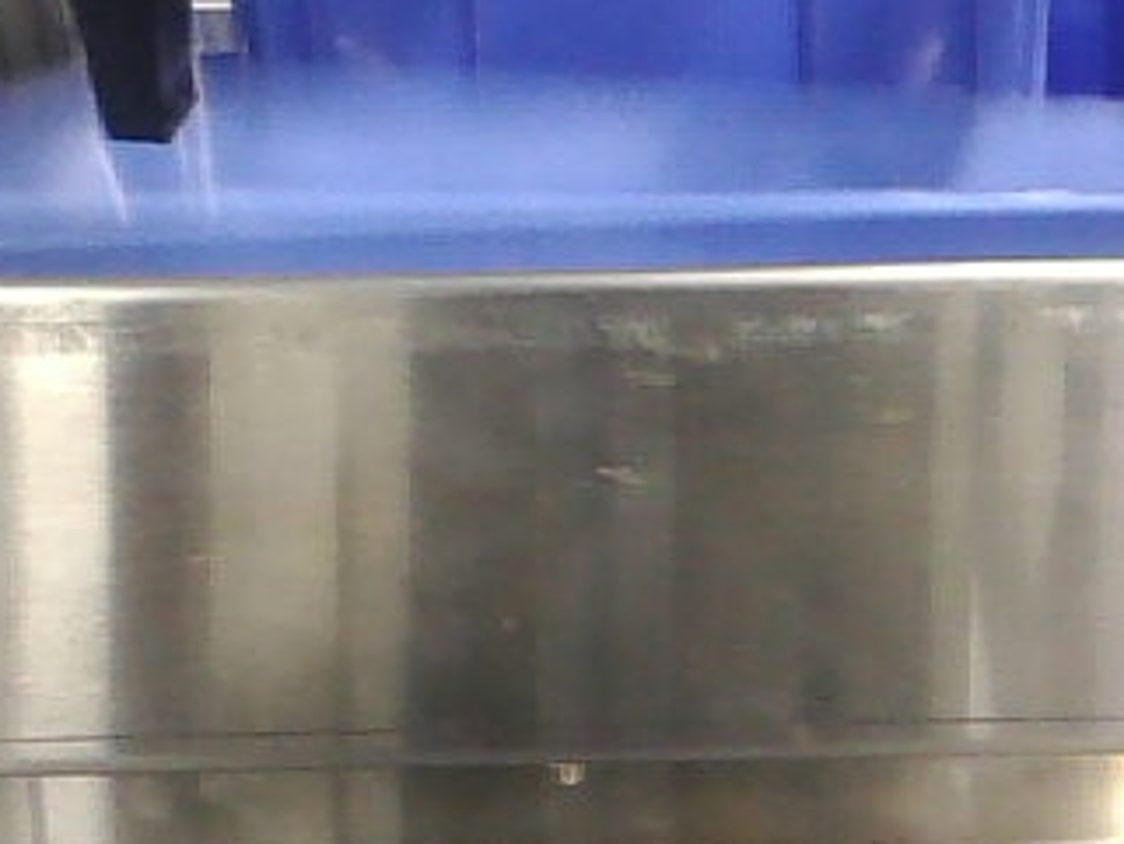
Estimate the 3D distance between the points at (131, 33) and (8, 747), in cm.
16.4
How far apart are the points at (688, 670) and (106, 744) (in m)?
0.083
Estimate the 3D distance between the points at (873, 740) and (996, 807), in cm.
4.4
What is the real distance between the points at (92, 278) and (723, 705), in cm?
13.1
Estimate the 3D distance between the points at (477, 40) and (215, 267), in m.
0.460
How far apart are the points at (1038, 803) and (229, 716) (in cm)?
12.9
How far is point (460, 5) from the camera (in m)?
0.704
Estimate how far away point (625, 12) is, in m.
0.706
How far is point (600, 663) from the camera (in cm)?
24.2
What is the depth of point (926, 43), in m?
0.709
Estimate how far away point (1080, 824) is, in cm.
28.1
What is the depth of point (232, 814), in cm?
27.9
